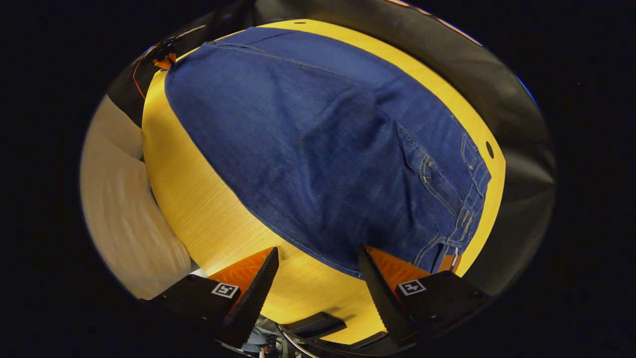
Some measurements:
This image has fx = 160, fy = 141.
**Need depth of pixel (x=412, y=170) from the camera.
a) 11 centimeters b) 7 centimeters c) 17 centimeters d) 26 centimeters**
c

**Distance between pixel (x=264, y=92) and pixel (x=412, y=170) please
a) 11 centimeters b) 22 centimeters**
b

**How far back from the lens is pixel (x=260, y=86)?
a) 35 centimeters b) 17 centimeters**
b

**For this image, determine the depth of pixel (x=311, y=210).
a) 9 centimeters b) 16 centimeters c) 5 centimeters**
b

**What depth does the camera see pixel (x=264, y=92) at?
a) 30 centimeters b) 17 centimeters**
b

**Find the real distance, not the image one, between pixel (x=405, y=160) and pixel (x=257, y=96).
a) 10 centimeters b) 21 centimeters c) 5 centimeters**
b

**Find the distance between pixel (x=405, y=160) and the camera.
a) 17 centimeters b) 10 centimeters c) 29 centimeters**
a

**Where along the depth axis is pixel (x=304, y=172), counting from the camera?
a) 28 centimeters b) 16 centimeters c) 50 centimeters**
b

